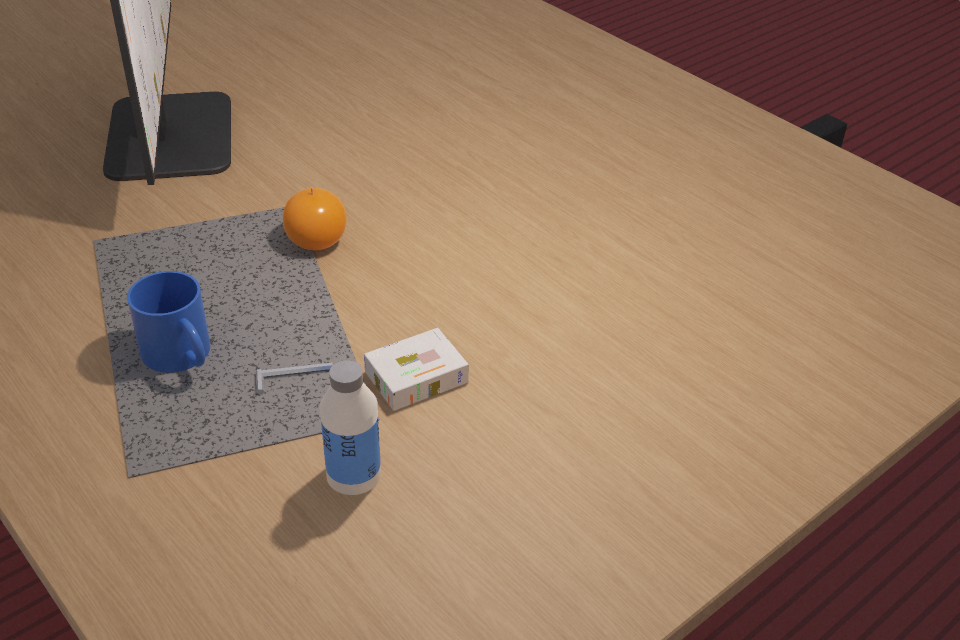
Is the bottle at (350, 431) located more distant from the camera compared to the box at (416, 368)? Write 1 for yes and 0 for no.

0

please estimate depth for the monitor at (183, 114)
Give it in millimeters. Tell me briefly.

The monitor at (183, 114) is at a depth of 1600 millimetres.

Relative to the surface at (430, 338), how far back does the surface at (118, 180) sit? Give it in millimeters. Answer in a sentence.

The additional distance from the camera to the surface at (118, 180), beyond the surface at (430, 338), is 271 millimetres.

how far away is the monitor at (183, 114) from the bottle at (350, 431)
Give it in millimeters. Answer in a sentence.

The distance of the bottle at (350, 431) from the monitor at (183, 114) is about 776 millimetres.

